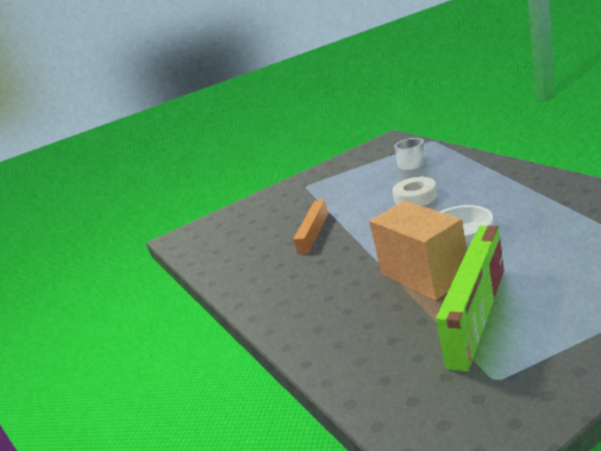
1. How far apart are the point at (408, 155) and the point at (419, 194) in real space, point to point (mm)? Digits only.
143
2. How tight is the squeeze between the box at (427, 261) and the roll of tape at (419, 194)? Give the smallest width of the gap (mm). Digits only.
130
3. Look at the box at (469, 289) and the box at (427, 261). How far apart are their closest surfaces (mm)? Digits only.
13
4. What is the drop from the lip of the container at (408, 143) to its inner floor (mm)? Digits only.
31
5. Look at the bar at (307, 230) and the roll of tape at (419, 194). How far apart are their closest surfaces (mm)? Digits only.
103
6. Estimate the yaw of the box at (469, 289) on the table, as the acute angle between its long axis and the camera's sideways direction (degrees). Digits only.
62
